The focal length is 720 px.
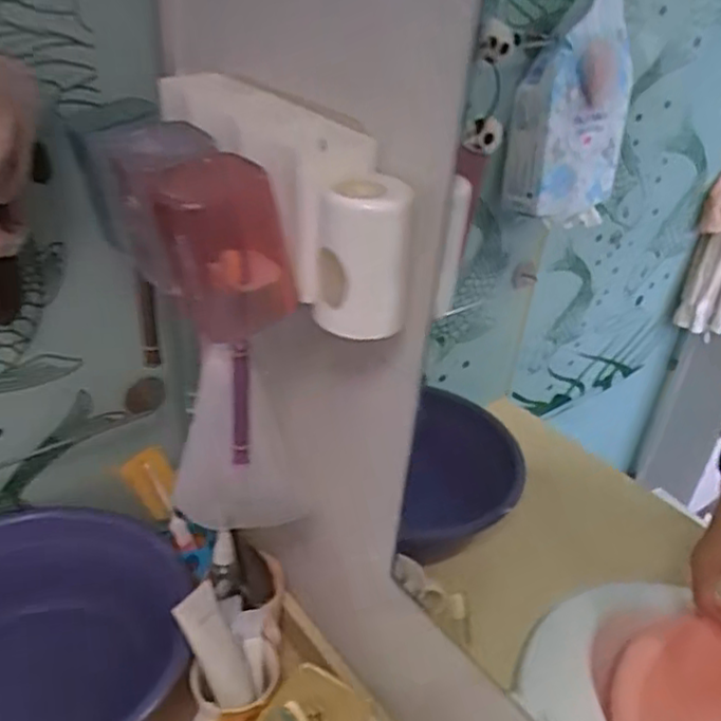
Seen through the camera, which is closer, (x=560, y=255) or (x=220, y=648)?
(x=220, y=648)

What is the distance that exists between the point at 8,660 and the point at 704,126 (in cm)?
162.7

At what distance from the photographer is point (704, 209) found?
159.5cm

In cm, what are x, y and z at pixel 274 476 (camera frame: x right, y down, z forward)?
(-7.2, 9.7, 60.6)

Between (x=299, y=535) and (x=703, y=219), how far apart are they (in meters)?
1.249

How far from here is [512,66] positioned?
37.55 inches

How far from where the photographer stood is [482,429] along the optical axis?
955mm

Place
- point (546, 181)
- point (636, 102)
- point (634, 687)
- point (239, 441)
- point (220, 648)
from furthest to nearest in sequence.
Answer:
point (636, 102)
point (546, 181)
point (634, 687)
point (220, 648)
point (239, 441)

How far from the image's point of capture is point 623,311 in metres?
1.600

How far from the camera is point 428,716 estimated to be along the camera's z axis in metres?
0.666

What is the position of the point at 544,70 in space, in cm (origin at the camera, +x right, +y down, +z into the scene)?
(24.6, -38.7, 96.1)

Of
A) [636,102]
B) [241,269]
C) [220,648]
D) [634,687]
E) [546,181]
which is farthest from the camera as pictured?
[636,102]

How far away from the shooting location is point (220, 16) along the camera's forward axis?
447 mm

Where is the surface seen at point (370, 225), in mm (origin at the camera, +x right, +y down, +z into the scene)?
(6, -83, 444)

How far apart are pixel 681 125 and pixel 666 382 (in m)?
0.735

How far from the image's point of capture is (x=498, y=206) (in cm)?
107.1

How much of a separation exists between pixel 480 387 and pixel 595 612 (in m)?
0.522

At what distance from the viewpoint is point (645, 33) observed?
45.66 inches

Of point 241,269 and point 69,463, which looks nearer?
point 241,269

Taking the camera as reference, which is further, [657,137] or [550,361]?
[550,361]

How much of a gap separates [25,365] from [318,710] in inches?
18.11

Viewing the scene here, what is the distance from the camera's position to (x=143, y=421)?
33.72 inches

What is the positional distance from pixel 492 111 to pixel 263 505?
0.605 meters
